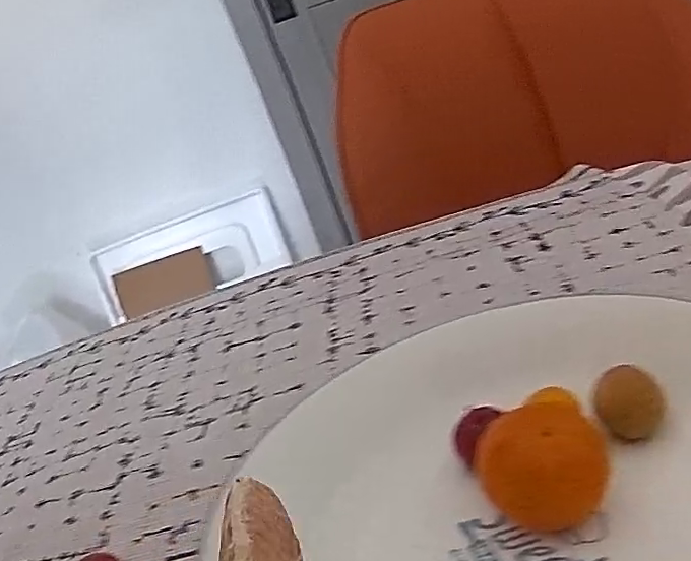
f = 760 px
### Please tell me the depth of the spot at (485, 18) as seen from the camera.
79.4 cm

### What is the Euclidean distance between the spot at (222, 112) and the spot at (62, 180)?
42.2 cm

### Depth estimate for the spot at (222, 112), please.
169.9 cm

